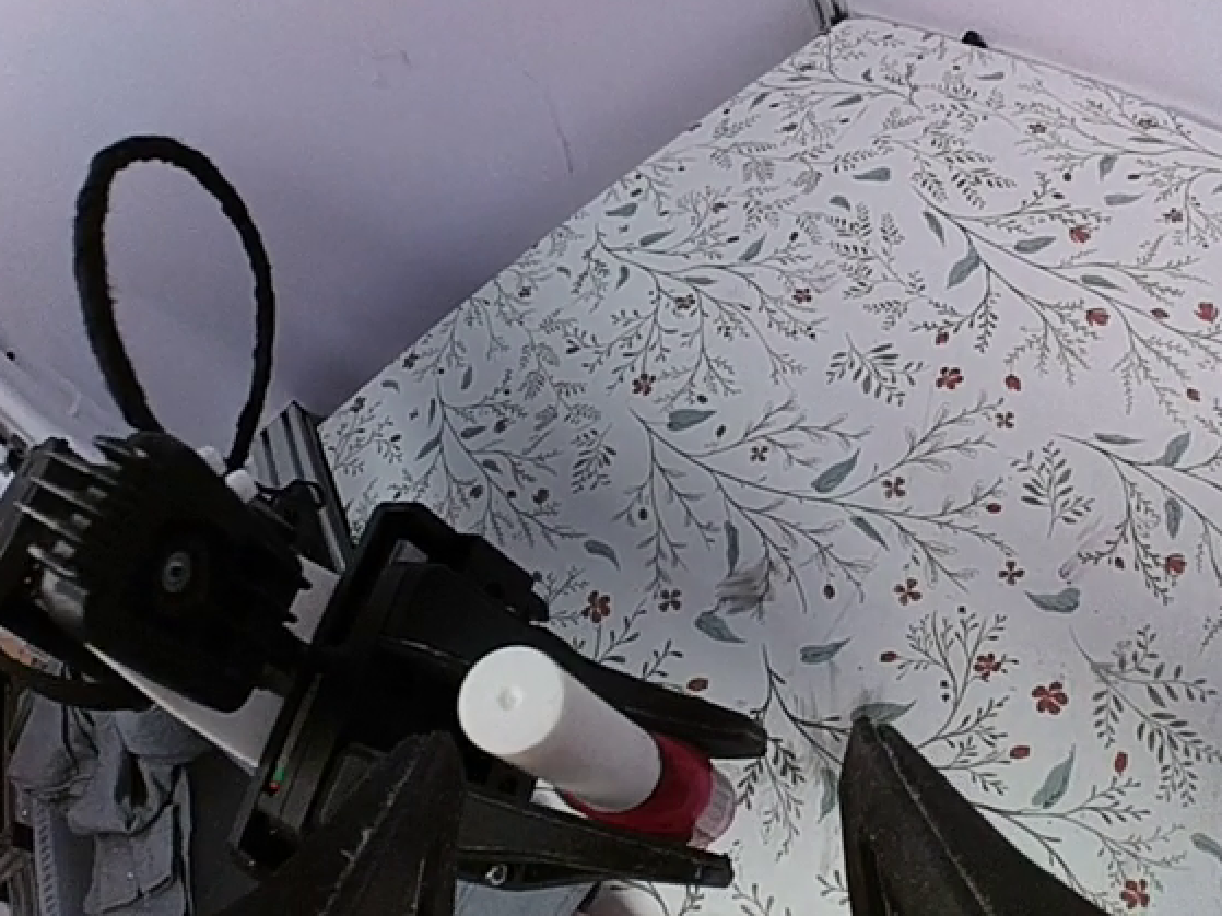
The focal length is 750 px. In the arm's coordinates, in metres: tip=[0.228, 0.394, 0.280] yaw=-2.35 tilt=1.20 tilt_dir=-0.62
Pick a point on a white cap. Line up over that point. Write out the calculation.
White cap: pixel (530, 713)
Going straight down, the gripper lands at: (646, 768)
Offset right in the picture ≈ -0.007 m
Offset up in the picture ≈ 0.003 m
Picture right, in the arm's axes = (cos(yaw), sin(yaw)) = (cos(-2.35), sin(-2.35)) = (-0.703, -0.711)
Picture up, in the arm's axes = (-sin(yaw), cos(yaw)) = (0.711, -0.703)
Move = offset right × picture right + offset up × picture up = -0.007 × (-0.703, -0.711) + 0.003 × (0.711, -0.703) = (0.007, 0.003) m
Goal = tip + move = (0.228, 0.394) + (0.007, 0.003) = (0.235, 0.397) m
Length of the move = √(0.007² + 0.003²) = 0.008 m
Already lined up (within 0.02 m)? 0.008 < 0.02, so yes
